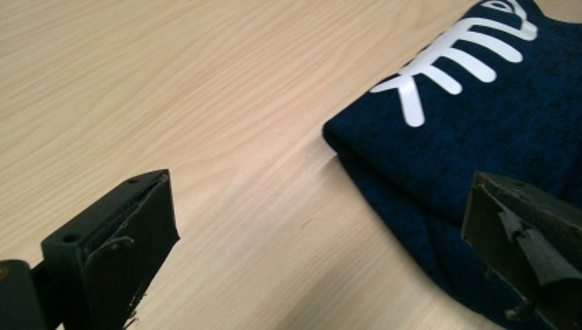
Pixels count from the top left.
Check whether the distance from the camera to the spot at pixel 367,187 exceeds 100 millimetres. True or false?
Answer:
true
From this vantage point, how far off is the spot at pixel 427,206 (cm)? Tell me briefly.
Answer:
In camera coordinates, the spot at pixel 427,206 has a depth of 16.0 centimetres.
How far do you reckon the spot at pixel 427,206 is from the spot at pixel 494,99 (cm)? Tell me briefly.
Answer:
From the spot at pixel 427,206 to the spot at pixel 494,99 it is 7.2 centimetres.
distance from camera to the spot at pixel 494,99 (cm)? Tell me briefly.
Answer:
The z-distance from the camera to the spot at pixel 494,99 is 16.5 centimetres.
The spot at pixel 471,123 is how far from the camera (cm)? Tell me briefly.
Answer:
The camera sees the spot at pixel 471,123 at a depth of 16.1 centimetres.
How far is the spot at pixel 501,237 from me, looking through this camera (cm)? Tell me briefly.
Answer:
Looking through the camera, the spot at pixel 501,237 is about 7.3 centimetres away.
